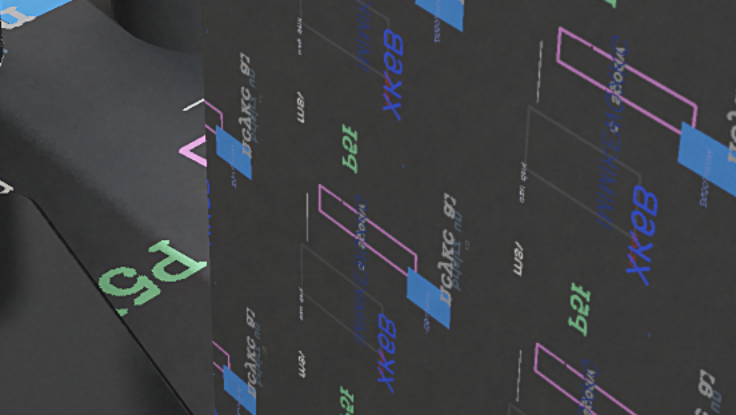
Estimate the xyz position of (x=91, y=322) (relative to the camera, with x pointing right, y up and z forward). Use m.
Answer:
(-0.073, -0.030, 0.555)

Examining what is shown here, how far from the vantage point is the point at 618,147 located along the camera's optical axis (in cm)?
28.5

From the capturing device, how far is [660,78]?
273 mm

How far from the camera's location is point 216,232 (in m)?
0.386

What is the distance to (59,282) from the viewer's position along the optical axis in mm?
570

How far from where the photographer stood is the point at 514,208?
12.16 inches

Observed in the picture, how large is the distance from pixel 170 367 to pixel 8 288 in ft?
0.168

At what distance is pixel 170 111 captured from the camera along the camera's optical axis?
0.659 m

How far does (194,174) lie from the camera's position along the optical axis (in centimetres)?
63.0

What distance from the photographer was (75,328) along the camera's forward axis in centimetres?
55.3

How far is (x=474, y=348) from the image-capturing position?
0.330 m

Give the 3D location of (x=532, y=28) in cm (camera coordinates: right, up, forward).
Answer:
(2.3, 2.5, 29.1)

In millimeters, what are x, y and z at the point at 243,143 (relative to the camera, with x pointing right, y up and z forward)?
(-22, 11, 367)
